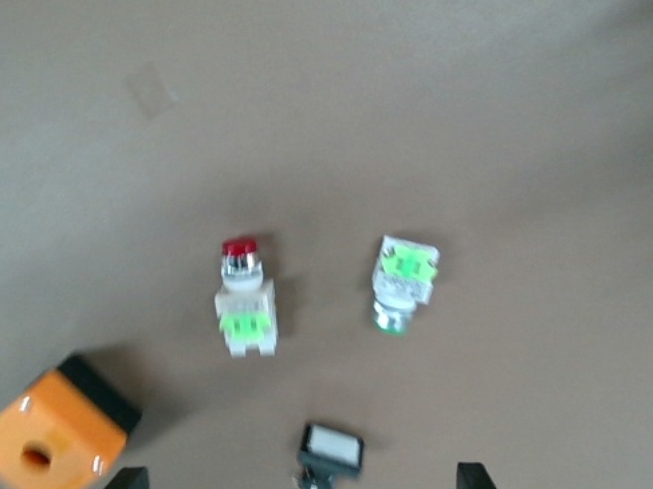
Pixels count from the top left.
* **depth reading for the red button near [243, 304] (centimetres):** 35.7
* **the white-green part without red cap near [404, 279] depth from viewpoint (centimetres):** 34.4
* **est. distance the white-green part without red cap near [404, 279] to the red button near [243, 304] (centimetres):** 11.1
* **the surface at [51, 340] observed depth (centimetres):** 40.3
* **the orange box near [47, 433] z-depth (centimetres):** 35.1
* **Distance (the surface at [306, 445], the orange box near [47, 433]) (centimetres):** 18.2
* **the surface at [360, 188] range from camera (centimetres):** 35.6
